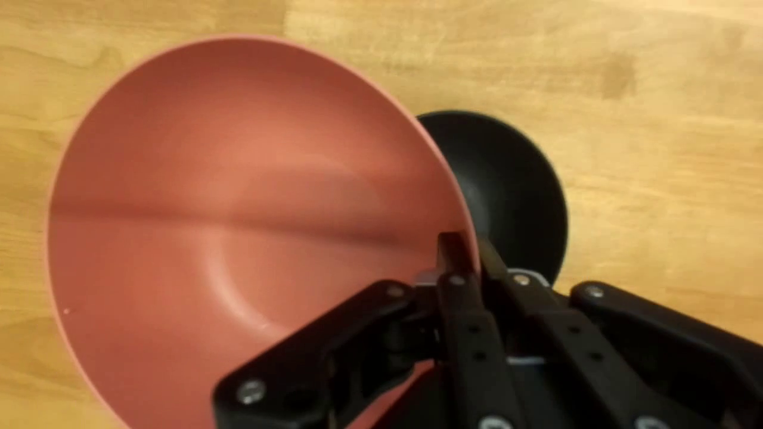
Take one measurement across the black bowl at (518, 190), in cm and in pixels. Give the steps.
True size: about 14.7 cm
Edges: (468, 111), (556, 279)
Apparent size = sqrt((556 - 468)^2 + (279 - 111)^2) = 190 px
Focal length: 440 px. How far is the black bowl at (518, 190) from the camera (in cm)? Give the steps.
Distance = focal length * true size / apparent size = 440 * 14.7 / 190 = 34.0 cm
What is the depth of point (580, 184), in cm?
38.3
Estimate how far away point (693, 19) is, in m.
0.370
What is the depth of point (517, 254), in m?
0.363
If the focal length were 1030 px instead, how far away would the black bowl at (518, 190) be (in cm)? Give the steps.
Distance = focal length * true size / apparent size = 1030 * 14.7 / 190 = 79.7 cm
